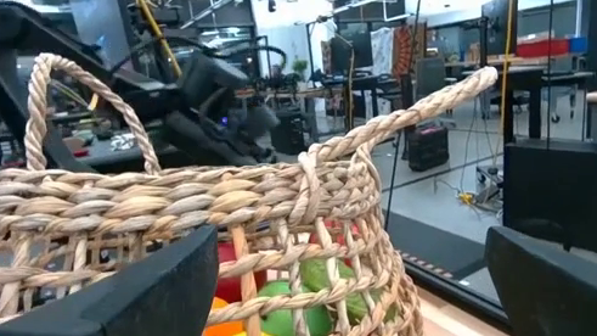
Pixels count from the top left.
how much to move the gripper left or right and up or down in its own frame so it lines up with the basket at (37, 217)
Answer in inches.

left: 5 in, then down: 1 in

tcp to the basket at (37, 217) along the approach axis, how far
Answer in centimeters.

6 cm

